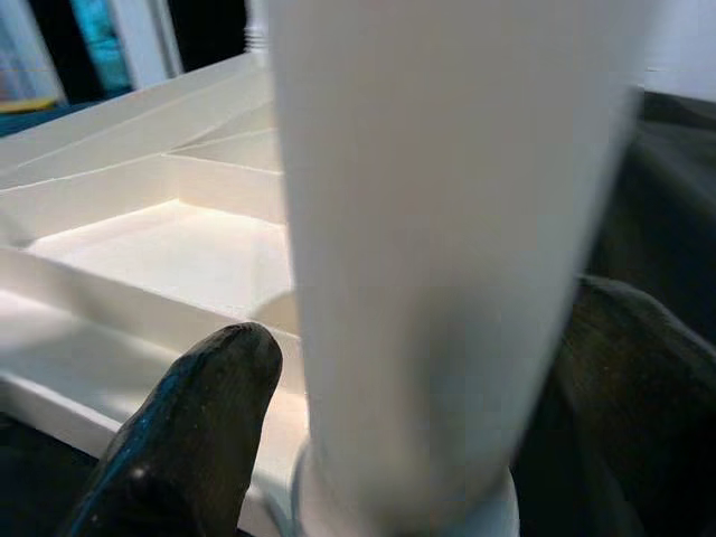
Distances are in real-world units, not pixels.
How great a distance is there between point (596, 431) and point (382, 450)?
0.121 feet

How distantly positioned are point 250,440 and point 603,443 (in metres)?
0.060

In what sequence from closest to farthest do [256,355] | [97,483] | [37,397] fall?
[97,483], [256,355], [37,397]

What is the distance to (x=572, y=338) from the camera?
0.269 feet

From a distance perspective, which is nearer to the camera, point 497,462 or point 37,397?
point 497,462

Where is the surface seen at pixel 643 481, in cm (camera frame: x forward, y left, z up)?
(6.5, -4.1, -3.2)

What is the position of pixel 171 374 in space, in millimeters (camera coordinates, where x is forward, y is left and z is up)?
(72, 30, -18)

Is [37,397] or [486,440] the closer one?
[486,440]

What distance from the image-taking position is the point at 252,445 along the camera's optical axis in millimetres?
81

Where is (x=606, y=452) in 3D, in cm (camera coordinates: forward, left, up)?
(7.2, -4.0, -3.1)

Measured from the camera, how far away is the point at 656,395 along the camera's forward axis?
66mm

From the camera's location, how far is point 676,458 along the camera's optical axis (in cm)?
6.3

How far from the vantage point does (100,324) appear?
0.610 ft

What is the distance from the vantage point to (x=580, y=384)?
0.255 ft

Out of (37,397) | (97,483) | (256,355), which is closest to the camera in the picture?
(97,483)

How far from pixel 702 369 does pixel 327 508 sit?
0.063 meters

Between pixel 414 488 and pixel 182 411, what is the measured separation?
3.6 centimetres

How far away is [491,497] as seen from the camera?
0.263 ft

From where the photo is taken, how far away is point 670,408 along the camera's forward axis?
0.064 metres

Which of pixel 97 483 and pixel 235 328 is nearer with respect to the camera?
pixel 97 483

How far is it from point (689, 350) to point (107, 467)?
8.3 centimetres

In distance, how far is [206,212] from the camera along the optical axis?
0.272 meters
